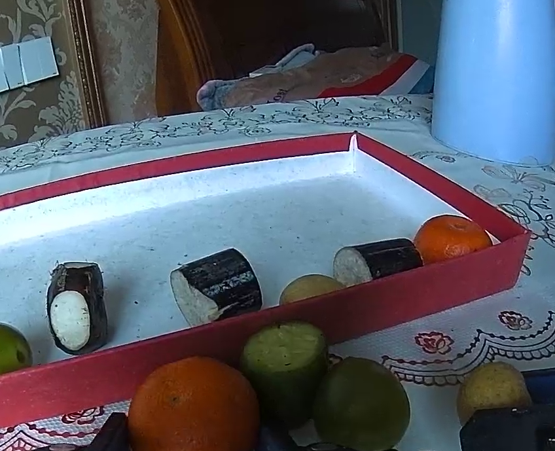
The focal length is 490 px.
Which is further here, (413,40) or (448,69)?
(413,40)

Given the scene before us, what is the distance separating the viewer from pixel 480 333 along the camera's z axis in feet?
0.732

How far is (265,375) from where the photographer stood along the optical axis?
163 millimetres

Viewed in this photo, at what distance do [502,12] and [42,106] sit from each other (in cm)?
86.2

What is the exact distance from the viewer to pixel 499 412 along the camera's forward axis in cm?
13.0

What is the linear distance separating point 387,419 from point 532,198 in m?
0.302

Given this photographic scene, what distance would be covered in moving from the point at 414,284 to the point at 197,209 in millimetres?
178

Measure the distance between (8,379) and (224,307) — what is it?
0.094 meters

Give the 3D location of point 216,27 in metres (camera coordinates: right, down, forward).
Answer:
(-0.148, -0.558, 1.286)

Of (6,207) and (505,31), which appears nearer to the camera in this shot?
(6,207)

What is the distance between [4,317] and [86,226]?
10.5 centimetres

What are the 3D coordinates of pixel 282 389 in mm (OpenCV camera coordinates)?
(3, 56, 162)

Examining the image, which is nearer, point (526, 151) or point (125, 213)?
point (125, 213)

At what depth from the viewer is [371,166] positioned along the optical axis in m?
0.386

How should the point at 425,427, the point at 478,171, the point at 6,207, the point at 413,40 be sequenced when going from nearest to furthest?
1. the point at 425,427
2. the point at 6,207
3. the point at 478,171
4. the point at 413,40

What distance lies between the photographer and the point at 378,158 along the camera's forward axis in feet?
1.230

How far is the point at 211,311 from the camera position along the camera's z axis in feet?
0.665

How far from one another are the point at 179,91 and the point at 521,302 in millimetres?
1132

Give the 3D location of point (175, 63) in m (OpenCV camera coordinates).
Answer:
(-0.248, -0.428, 1.210)

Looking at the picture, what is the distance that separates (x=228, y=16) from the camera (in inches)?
52.71

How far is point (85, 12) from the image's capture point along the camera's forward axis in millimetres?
976

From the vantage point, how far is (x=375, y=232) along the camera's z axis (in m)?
0.313

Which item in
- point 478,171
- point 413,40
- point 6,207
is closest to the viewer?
point 6,207
